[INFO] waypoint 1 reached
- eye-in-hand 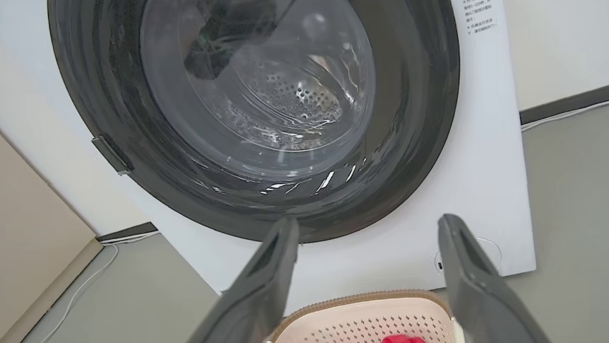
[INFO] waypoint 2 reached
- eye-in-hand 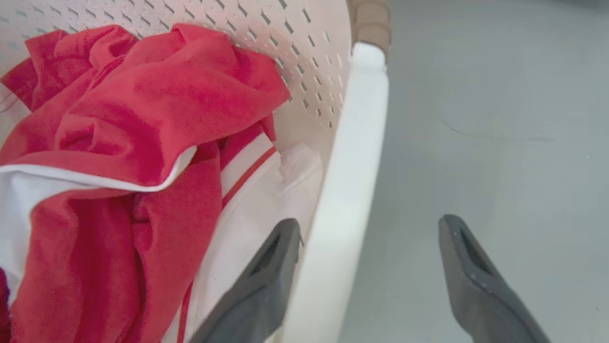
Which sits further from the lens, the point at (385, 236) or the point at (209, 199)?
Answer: The point at (385, 236).
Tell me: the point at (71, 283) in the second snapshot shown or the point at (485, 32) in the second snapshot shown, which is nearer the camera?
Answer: The point at (71, 283) in the second snapshot shown.
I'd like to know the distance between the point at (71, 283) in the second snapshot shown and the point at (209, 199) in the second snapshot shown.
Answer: 0.068m.
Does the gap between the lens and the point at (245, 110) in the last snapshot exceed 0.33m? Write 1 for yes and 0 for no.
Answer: 0
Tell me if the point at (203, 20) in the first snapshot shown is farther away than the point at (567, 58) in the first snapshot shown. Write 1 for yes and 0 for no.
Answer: 0
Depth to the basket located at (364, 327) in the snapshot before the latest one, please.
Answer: 0.563m.
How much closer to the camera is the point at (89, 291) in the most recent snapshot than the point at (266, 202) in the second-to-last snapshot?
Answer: 0.392m.
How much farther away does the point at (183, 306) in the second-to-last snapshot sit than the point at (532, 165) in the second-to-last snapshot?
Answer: 0.229m.
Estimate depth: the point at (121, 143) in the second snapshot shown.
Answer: 0.167m.
